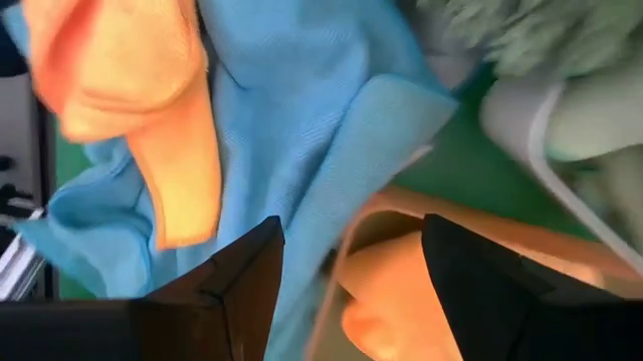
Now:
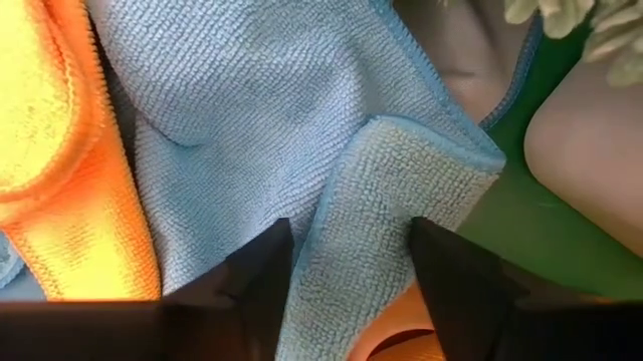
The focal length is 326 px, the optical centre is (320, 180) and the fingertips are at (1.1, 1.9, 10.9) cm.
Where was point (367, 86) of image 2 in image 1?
[373, 56]
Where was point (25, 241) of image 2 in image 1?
[139, 144]
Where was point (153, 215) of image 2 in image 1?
[222, 133]
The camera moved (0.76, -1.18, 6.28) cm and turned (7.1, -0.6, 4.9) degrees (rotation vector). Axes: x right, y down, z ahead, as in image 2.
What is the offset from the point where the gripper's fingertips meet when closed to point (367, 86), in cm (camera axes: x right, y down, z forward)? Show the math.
In image 1: (373, 56)
Lens distortion: small, but there's too little parallax to triangulate reliably
Depth ≈ 10.5 cm
Right of the camera = (x − centre x) × depth / focal length = (367 − 320) × 10.5 / 326 = 1.5 cm
Down from the camera = (y − centre y) × depth / focal length = (86 − 180) × 10.5 / 326 = -3.0 cm
Offset = (right, down, depth) − fingertips = (1.5, -3.0, 10.5) − (1.1, 1.9, 10.9) = (0.4, -4.9, -0.4) cm
Between the fingers? no
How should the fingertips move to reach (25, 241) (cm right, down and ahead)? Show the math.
In image 1: (139, 144)
Lens distortion: small
Without the rotation = (139, 144) rotated by (-7.1, 0.6, -4.9) degrees = (143, 200)
Parallax in x = 143 − 25 = 118 px
Pixels from centre = 143 − 320 = -177 px
Depth = (focal length × move right − pixels from centre × move ahead) / parallax = (326 × 0.76 − (-177) × 6.28) / 118 = (247.76 − (-1111.56)) / 118 = 1359.32 / 118 = 11.5 cm
Right of the camera ≈ -10.6 cm
Down from the camera ≈ 2.2 cm
Offset = (right, down, depth) − fingertips = (-10.6, 2.2, 11.5) − (1.1, 1.9, 10.9) = (-11.7, 0.3, 0.6) cm
Between the fingers? no
